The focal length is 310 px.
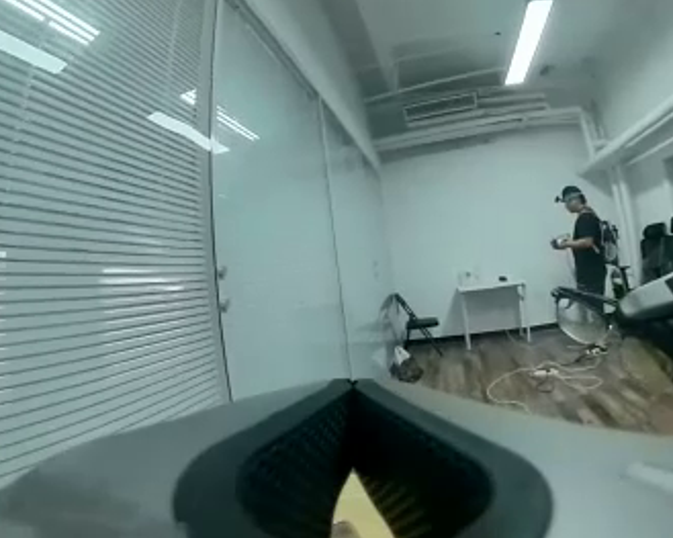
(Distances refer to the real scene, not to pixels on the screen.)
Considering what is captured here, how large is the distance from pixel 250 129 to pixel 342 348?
1.318 m

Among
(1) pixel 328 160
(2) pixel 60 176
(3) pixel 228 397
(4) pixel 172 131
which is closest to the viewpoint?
(2) pixel 60 176

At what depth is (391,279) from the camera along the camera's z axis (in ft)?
12.713

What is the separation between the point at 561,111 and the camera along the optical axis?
10.099 ft

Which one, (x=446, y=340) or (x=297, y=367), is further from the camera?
(x=446, y=340)

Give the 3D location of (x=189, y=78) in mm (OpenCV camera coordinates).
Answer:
(-484, -600, 818)

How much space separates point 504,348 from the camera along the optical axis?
3.320 m

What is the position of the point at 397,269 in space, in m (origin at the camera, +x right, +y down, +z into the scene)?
(0.827, 0.010, 4.136)

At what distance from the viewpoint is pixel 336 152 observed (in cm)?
224.4

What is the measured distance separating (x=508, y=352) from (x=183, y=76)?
371.1 cm

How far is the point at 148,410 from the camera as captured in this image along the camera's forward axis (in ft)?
2.087

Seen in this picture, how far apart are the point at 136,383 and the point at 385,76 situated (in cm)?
385.2

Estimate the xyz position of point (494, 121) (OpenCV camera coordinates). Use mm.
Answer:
(2023, -1817, 3358)

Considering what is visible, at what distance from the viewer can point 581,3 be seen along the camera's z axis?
1.896 m

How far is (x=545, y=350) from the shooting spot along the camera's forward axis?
116.38 inches

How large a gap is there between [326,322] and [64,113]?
4.693 feet

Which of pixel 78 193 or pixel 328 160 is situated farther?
pixel 328 160

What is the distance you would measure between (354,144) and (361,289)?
146.7cm

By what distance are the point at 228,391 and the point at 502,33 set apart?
4.022 meters

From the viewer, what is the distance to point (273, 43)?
135.5cm

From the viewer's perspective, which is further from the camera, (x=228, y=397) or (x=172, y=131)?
(x=228, y=397)

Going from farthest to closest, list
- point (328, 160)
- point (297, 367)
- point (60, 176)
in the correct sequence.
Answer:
point (328, 160), point (297, 367), point (60, 176)

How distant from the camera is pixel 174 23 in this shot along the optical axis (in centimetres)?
73.7
